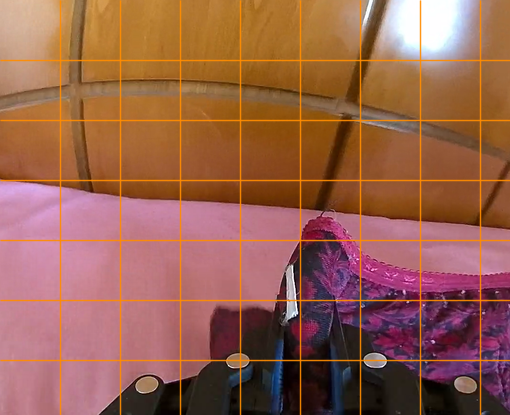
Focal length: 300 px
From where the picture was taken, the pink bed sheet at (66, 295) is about 23.5 centimeters away.
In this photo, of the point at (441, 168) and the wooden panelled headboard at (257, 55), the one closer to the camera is the wooden panelled headboard at (257, 55).
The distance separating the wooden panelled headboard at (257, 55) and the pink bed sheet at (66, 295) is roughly 32.2 centimeters.
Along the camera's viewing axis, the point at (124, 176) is 38.3 centimeters out.
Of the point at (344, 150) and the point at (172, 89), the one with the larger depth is the point at (344, 150).
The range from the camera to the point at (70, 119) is 32.7 centimeters.
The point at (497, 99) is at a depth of 33.7 centimeters.
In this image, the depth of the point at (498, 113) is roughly 35.1 centimeters.
